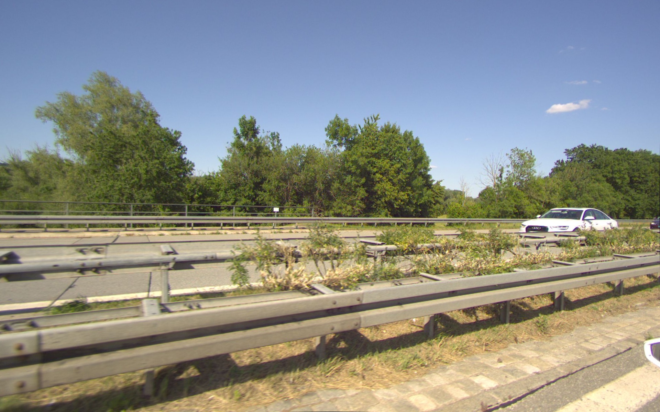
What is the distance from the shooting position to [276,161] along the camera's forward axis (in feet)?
105

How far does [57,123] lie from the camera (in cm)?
3123

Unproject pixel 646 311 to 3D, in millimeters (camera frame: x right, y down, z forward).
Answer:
(4816, 1529, 5200)

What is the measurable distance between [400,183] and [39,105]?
3646cm

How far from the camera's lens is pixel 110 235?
42.2ft

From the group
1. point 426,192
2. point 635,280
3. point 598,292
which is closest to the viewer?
point 598,292

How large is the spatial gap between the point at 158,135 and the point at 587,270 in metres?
23.2

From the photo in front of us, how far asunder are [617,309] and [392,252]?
3765 millimetres

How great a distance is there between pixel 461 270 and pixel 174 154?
28.8 metres

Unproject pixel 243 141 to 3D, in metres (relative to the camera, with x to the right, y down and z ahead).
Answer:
(-8.49, -6.14, 32.25)

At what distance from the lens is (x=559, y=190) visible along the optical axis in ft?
247

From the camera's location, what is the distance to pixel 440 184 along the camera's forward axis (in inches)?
2097

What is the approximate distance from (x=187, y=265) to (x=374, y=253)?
92.0 inches

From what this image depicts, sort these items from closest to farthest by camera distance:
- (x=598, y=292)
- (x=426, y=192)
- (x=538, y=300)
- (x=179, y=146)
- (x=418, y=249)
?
(x=418, y=249), (x=538, y=300), (x=598, y=292), (x=179, y=146), (x=426, y=192)

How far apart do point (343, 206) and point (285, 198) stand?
5777mm

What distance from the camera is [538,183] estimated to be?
71.6 m

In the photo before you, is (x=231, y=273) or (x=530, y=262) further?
(x=530, y=262)

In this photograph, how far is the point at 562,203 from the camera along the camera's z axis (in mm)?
74694

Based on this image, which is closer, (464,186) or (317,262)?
(317,262)

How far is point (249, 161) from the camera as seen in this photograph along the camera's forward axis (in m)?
31.4

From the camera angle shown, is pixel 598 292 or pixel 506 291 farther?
pixel 598 292

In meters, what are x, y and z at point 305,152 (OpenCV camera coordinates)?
(-2.59, -5.15, 32.53)

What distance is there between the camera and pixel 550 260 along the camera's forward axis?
4.93m
